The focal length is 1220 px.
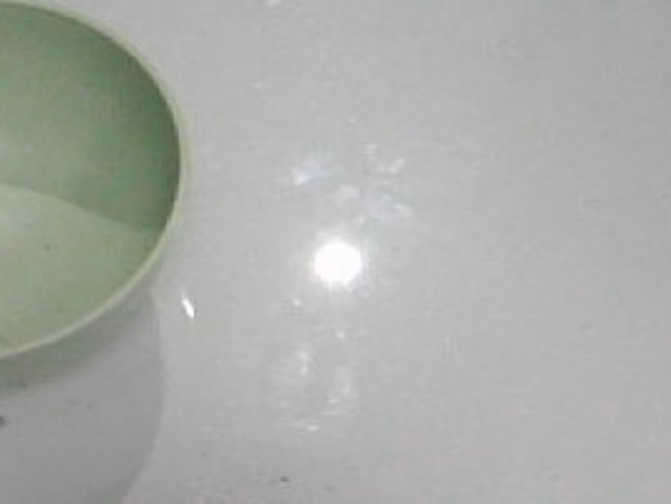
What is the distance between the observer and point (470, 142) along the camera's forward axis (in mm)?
455

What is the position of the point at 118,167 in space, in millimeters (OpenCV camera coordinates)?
(-72, -28, 404)

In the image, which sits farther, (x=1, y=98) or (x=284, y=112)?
(x=284, y=112)

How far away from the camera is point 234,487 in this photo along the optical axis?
372 mm

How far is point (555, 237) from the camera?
436 millimetres

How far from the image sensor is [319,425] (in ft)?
1.268

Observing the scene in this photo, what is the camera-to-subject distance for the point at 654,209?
1.464 feet

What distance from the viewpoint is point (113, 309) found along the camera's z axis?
0.340 m

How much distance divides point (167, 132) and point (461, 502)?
145mm

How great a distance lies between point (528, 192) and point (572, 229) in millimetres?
21

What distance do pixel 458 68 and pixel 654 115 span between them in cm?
7.3

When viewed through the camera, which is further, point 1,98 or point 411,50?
point 411,50

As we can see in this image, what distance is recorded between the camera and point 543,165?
1.484 ft

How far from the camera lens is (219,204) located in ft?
1.402

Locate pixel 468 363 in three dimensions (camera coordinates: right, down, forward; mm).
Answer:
(43, 37, 405)

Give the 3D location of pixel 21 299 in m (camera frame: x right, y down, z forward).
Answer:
(-0.103, 0.015, 0.392)

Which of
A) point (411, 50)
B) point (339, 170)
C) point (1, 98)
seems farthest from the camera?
point (411, 50)

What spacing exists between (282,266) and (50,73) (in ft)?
0.328

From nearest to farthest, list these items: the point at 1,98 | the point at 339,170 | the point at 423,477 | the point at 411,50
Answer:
1. the point at 423,477
2. the point at 1,98
3. the point at 339,170
4. the point at 411,50

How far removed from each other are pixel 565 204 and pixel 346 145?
0.261 ft

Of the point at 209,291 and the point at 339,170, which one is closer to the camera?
the point at 209,291

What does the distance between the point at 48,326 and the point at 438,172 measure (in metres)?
0.151

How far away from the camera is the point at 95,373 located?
0.387 metres
